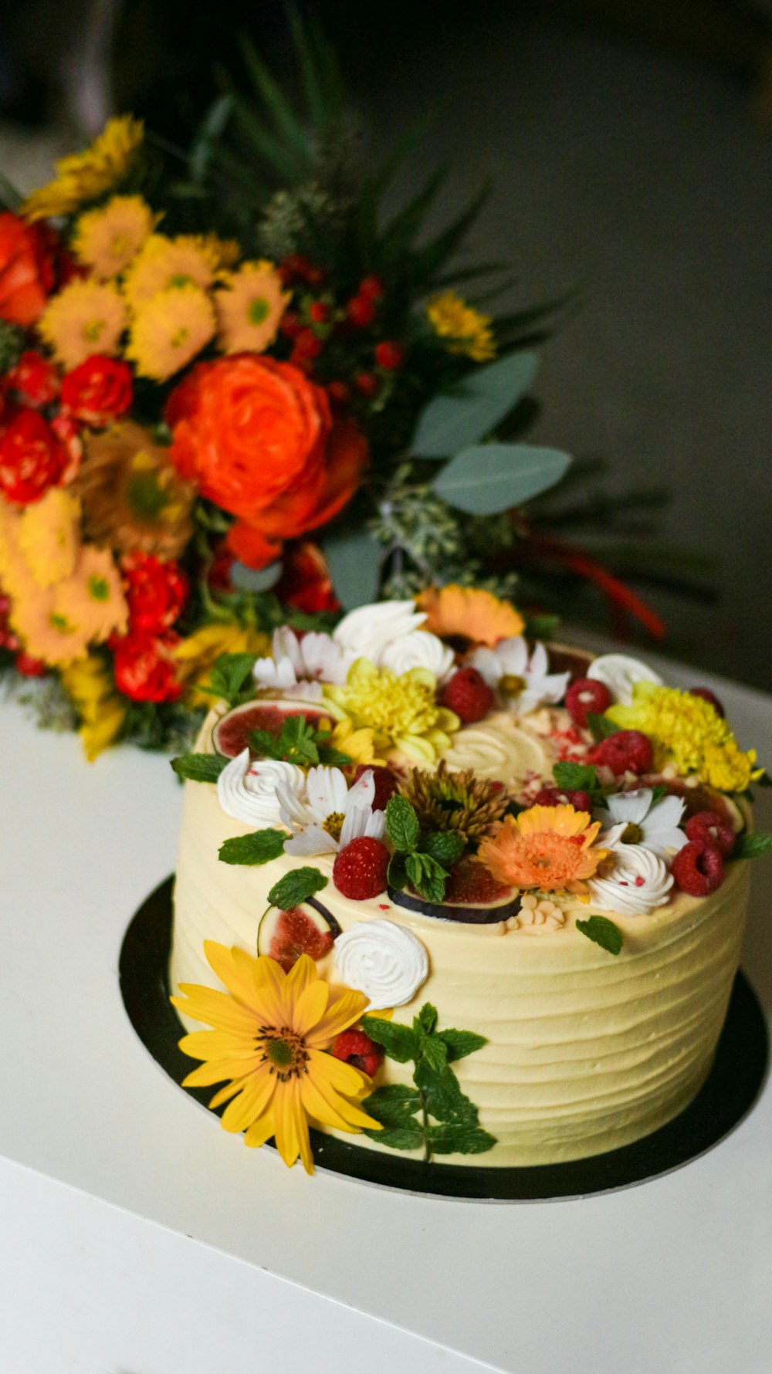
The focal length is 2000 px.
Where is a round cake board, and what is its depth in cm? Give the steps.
Position in the image: (472, 1180)
Endpoints: (130, 1021), (724, 1136)
Size in the image = sqrt((724 - 130)^2 + (1136 - 1021)^2) = 605 px
Actual size: about 22.0 cm
Depth = focal length * actual size / size in the image = 2000 * 22.0 / 605 = 72.7 cm
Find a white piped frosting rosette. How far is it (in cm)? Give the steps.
Position in the image: (382, 962)
Endpoints: (338, 936), (419, 986)
Size in the image = sqrt((419 - 338)^2 + (986 - 936)^2) = 95 px
Actual size: about 3.1 cm
Depth = focal length * actual size / size in the image = 2000 * 3.1 / 95 = 65.3 cm
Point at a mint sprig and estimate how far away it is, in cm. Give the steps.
Position in the image: (430, 1092)
Endpoints: (414, 1017), (442, 1153)
Size in the image = sqrt((442 - 414)^2 + (1153 - 1017)^2) = 139 px
Actual size: about 4.7 cm
Depth = focal length * actual size / size in the image = 2000 * 4.7 / 139 = 67.6 cm
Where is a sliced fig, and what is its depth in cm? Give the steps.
Position in the image: (260, 720)
Endpoints: (211, 736), (319, 705)
Size in the image = sqrt((319 - 211)^2 + (736 - 705)^2) = 112 px
Actual size: about 4.1 cm
Depth = focal length * actual size / size in the image = 2000 * 4.1 / 112 = 73.2 cm
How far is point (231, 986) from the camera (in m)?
0.675
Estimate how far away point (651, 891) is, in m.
0.670
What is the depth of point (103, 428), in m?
0.879
